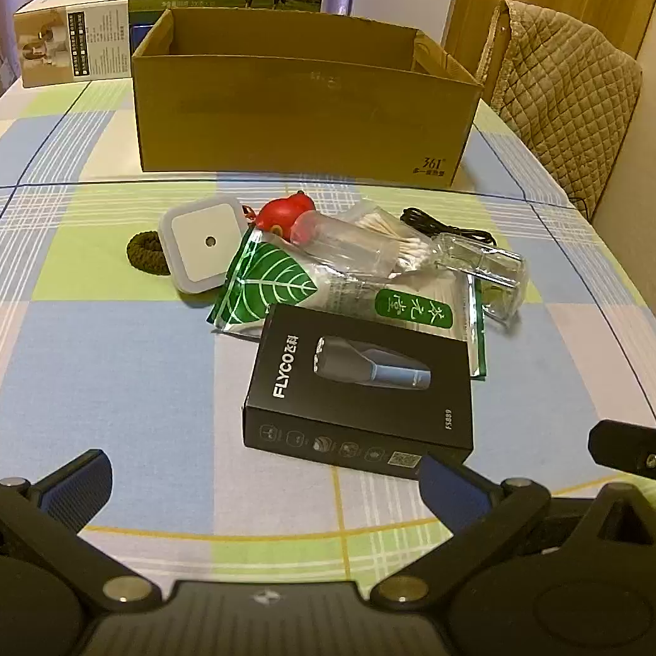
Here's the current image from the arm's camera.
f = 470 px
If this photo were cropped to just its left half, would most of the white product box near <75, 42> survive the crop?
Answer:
Yes
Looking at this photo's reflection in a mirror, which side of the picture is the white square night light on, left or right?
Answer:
Right
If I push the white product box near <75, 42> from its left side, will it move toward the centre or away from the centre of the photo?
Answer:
Toward the centre
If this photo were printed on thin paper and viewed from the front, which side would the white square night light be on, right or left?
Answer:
Left
